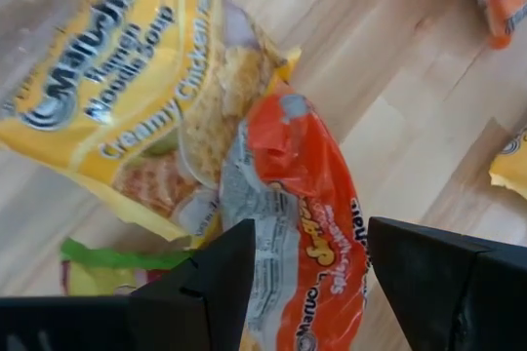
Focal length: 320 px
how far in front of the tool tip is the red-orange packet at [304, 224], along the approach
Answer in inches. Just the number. 0.8
